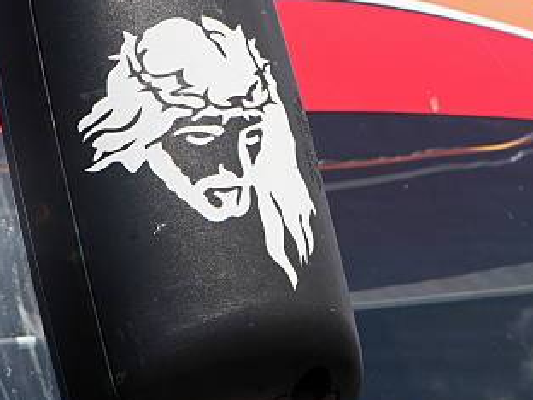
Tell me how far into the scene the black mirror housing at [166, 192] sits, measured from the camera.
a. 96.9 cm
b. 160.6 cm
b
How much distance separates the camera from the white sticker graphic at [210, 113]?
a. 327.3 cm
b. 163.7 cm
b
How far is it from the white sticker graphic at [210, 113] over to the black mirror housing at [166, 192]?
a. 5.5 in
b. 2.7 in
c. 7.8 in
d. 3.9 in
b
